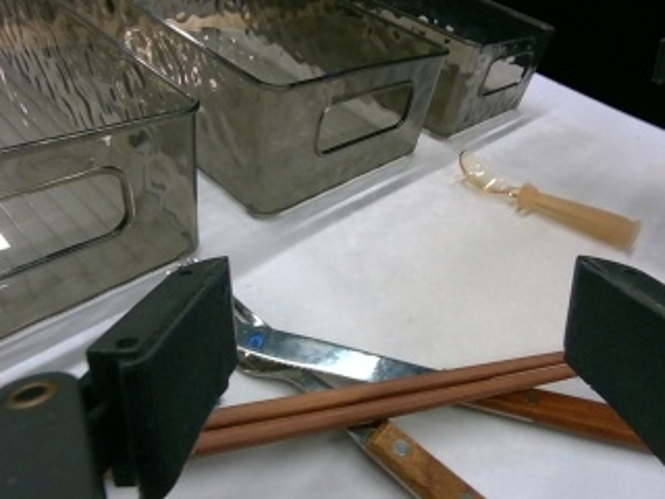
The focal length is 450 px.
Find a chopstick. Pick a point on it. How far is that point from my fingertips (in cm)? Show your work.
Where the fingertips would meet: pixel (403, 279), depth ≈ 11.4 cm
Chopstick: pixel (254, 423), depth ≈ 15.5 cm
Ahead = object depth - fingertip depth = 15.5 - 11.4 = 4.1 cm
Right of the fingertips ≈ -4.8 cm
Down from the fingertips ≈ 5.2 cm
Total distance = √(ahead² + right² + down²) = √(4.1² + (-4.8)² + 5.2²) = 8.2 cm
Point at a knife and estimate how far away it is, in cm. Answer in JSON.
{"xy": [557, 410], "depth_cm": 18.4}
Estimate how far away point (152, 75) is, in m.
0.189
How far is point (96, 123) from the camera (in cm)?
24.9
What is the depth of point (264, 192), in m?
0.238
